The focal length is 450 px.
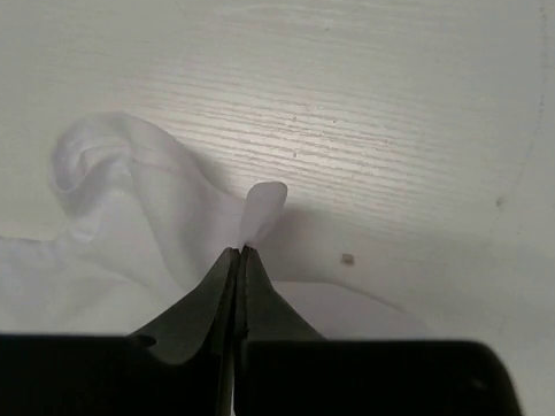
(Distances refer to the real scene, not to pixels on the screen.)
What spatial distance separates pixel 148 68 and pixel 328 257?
4.82 inches

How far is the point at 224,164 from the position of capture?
8.25 inches

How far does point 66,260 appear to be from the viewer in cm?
21.5

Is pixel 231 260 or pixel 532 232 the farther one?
pixel 532 232

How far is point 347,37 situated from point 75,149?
138mm

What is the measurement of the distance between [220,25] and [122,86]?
5.4 centimetres

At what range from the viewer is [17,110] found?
0.705 ft

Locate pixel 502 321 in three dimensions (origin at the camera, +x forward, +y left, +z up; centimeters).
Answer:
(20.4, -10.1, -5.1)

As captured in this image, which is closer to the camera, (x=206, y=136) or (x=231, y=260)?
(x=231, y=260)

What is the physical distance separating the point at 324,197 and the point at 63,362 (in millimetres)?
180

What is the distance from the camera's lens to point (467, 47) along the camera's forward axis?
201mm

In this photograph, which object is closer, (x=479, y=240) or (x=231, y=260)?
(x=231, y=260)

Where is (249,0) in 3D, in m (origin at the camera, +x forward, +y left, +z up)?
(0.207, 0.013, 0.096)

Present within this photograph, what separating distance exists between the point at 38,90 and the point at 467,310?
227mm

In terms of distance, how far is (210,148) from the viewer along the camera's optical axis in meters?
0.210

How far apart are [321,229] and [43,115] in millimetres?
145

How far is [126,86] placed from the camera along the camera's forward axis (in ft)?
0.693

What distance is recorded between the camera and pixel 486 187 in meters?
0.203

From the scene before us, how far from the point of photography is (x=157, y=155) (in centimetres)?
20.3

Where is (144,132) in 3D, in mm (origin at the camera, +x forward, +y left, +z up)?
(207, 62, 35)

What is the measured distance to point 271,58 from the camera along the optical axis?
0.207 metres
